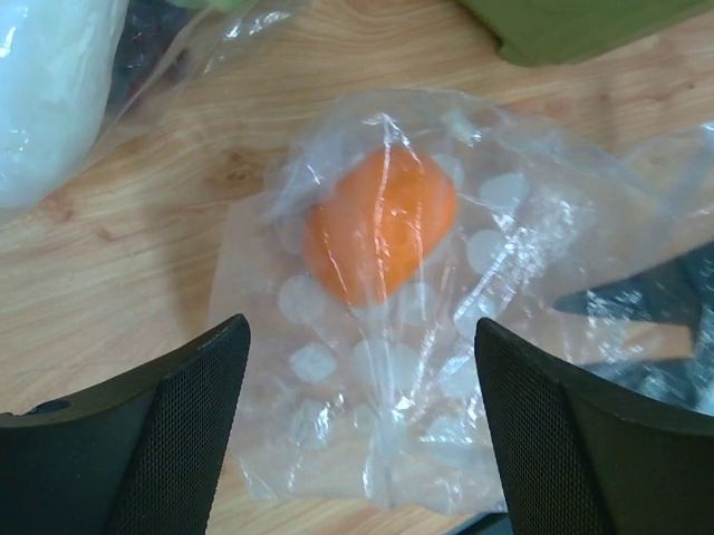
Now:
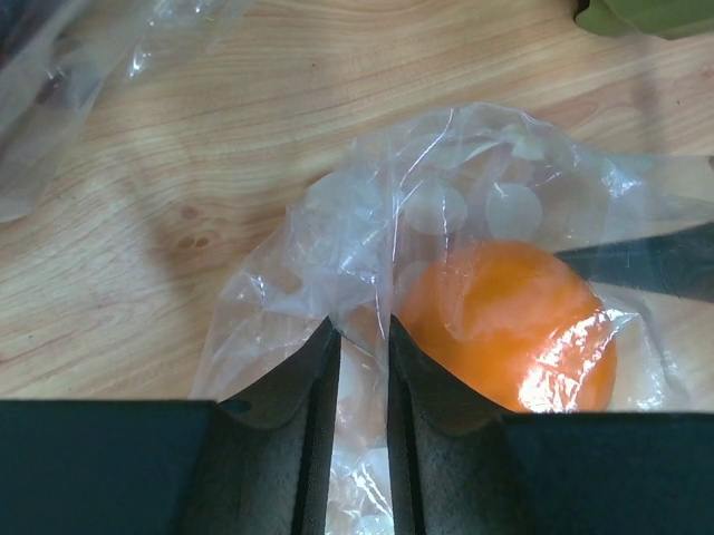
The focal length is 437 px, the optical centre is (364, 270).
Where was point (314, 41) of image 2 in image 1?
[320, 58]
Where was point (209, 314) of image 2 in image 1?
[242, 226]
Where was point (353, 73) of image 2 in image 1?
[344, 78]
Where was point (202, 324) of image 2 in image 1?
[237, 233]
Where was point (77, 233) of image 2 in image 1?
[166, 162]
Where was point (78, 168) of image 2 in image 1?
[171, 123]
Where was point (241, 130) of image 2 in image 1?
[271, 109]
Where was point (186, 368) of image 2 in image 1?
[224, 262]
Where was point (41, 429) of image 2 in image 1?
on the gripper
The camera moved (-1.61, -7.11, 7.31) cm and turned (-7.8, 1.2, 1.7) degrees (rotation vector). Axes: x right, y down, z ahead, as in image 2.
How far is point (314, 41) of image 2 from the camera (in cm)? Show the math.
Match in image 1: (320, 58)
Lens distortion: small
Without the rotation = (320, 58) rotated by (7.8, -1.2, -1.7) degrees = (299, -20)
Shift in y = -20 − 41 = -61 px
Pixels from centre = -20 − 270 = -290 px
Depth = (focal length × move down − pixels from centre × move ahead) ÷ shift = (437 × (-7.11) − (-290) × 7.31) ÷ (-61) = (-3107.07 − (-2119.9)) ÷ (-61) = -987.17 ÷ (-61) = 16.2 cm
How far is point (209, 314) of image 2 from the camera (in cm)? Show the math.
Match in image 1: (242, 226)
Lens distortion: small
Without the rotation = (242, 226) rotated by (7.8, -1.2, -1.7) degrees = (227, 168)
Shift in y = 168 − 314 = -146 px
Pixels from centre = 168 − 270 = -102 px
Depth = (focal length × move down − pixels from centre × move ahead) ÷ shift = (437 × (-7.11) − (-102) × 7.31) ÷ (-146) = (-3107.07 − (-745.62)) ÷ (-146) = -2361.45 ÷ (-146) = 16.2 cm
